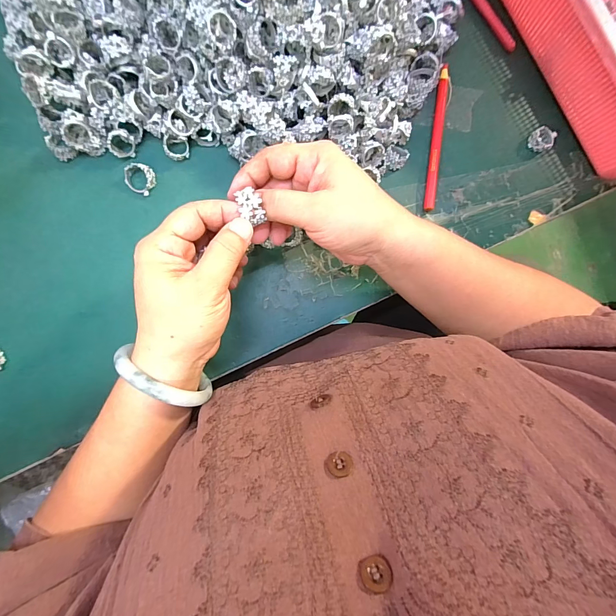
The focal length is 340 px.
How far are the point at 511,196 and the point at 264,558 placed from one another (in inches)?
14.19

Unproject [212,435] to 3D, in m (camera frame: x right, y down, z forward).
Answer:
(-0.056, 0.075, 0.197)

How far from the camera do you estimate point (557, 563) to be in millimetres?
125

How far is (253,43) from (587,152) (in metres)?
0.325

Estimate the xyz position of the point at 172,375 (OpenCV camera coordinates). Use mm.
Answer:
(-84, 42, 209)

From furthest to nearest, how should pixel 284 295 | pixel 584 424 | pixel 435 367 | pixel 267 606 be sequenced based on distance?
1. pixel 284 295
2. pixel 435 367
3. pixel 584 424
4. pixel 267 606

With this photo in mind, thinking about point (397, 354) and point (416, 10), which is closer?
point (397, 354)

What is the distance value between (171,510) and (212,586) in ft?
0.152

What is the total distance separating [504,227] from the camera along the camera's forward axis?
329mm

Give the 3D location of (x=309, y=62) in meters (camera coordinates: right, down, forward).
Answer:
(0.001, -0.199, 0.272)

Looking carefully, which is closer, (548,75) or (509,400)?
(509,400)

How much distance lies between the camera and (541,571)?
123 millimetres

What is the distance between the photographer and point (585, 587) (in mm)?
118

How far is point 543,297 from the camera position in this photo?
0.257 metres

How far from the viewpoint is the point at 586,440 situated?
0.504 feet

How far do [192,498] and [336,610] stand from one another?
0.082 meters

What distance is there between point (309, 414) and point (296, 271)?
15.6cm

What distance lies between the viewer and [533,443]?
0.155m

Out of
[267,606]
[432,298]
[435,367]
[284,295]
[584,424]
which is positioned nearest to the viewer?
[267,606]

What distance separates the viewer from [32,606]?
0.591 feet

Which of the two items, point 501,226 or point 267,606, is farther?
point 501,226

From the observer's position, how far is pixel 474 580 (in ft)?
0.410

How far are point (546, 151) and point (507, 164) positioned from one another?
0.138 ft
